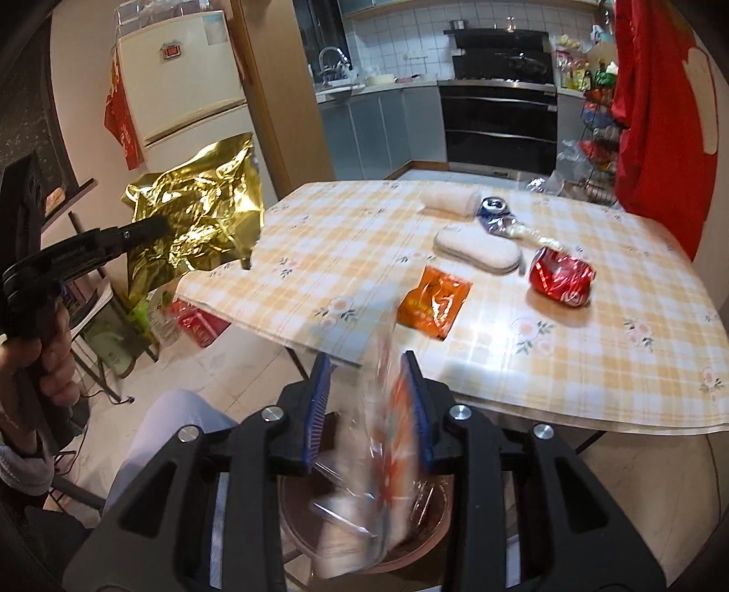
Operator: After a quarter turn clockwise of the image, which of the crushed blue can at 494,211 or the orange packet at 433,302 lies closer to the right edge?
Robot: The crushed blue can
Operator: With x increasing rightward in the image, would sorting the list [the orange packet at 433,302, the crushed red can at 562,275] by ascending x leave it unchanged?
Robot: Yes
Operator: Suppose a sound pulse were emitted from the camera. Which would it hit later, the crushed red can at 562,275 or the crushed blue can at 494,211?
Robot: The crushed blue can
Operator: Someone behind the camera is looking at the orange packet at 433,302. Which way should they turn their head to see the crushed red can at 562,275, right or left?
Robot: Right
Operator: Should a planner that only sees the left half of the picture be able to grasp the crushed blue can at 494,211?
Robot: No
